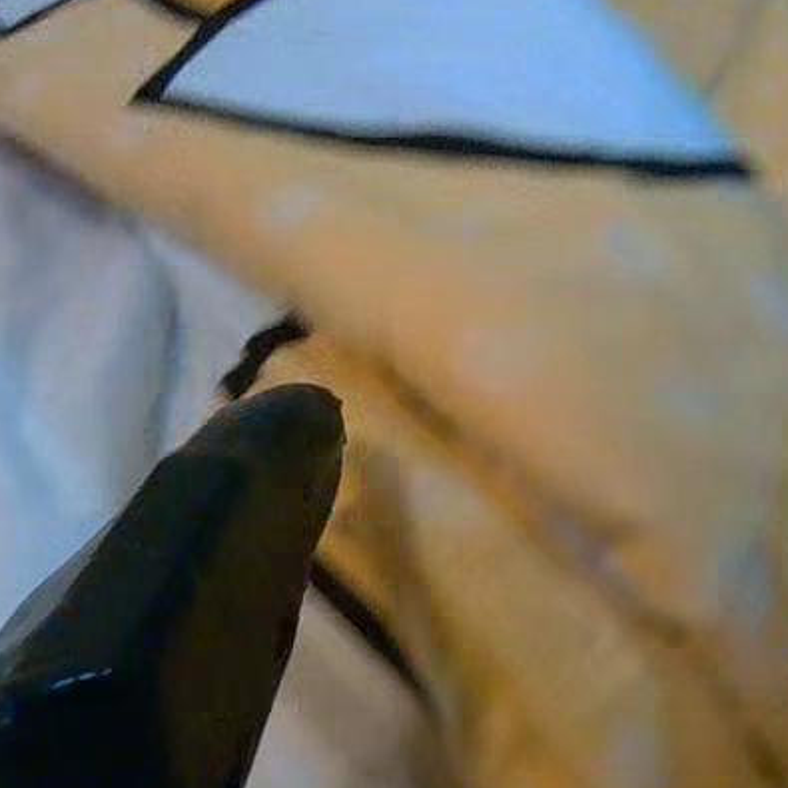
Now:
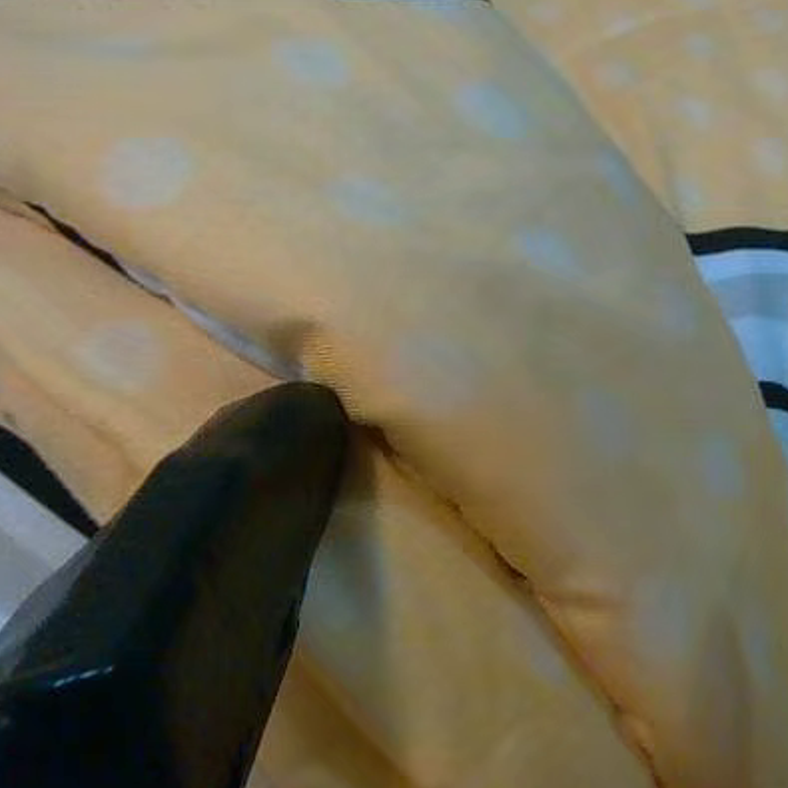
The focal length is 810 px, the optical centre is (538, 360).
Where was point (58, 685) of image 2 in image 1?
on the gripper
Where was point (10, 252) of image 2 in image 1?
[361, 411]
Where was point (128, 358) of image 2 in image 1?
[467, 529]
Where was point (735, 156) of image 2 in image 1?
out of view
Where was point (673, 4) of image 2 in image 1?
out of view
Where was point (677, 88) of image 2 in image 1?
out of view
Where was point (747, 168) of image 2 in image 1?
out of view
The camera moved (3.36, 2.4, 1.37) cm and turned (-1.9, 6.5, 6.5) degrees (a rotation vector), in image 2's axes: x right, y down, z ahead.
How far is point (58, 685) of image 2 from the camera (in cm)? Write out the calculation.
In image 1: it moves with the camera, so can't triangulate
Estimated depth ~ 5.5 cm
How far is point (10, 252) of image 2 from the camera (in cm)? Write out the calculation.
In image 1: (361, 411)
Lens distortion: small
With the camera's turn undone = (361, 411) rotated by (1.9, -6.5, -6.5) degrees = (268, 411)
Shift in x = 268 - 10 = 258 px
Pixels from centre = 268 - 538 = -270 px
Depth = (focal length * move right - pixels from centre * move ahead) / shift = (810 * 3.36 - (-270) * 1.37) / 258 = (2721.6 - (-369.9)) / 258 = 3091.5 / 258 = 12.0 cm
